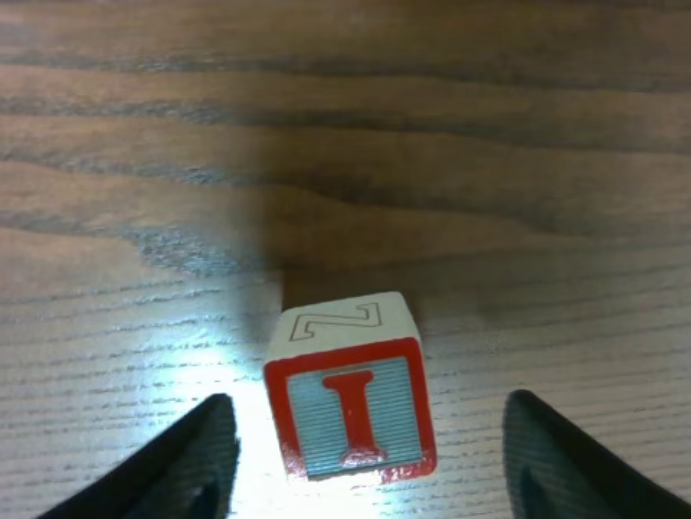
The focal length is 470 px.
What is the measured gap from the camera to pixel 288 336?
0.097m

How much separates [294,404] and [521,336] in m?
0.063

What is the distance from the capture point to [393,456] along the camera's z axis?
0.090 meters

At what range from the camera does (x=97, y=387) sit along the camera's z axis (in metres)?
0.120

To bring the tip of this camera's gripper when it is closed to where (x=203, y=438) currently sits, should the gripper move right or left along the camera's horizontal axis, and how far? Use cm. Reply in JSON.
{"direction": "left", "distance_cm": 2.8}

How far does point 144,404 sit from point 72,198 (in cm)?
5.4

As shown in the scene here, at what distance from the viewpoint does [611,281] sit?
0.376 ft

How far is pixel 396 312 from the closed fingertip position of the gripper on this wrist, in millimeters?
25

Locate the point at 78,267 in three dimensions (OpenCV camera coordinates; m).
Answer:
(-0.064, 0.002, 0.114)

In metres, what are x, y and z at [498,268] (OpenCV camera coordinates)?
(0.038, 0.002, 0.114)

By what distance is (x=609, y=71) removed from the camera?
0.344ft

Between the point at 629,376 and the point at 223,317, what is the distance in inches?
4.19

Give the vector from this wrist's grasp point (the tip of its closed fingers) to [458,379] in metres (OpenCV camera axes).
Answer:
(0.026, -0.003, 0.025)

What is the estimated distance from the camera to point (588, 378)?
0.393 feet

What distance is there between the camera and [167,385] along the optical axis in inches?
4.72

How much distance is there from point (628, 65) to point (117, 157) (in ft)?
0.394

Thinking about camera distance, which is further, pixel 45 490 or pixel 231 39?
pixel 45 490

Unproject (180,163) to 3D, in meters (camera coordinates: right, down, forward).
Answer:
(-0.038, -0.022, 0.109)

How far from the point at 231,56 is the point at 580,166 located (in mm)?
85

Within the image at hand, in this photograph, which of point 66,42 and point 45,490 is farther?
point 45,490

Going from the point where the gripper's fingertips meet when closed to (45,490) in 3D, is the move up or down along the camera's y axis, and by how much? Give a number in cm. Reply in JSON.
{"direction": "down", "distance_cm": 2.7}

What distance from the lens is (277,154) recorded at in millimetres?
109

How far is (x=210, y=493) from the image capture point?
0.085 m

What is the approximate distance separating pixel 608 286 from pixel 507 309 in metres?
0.026
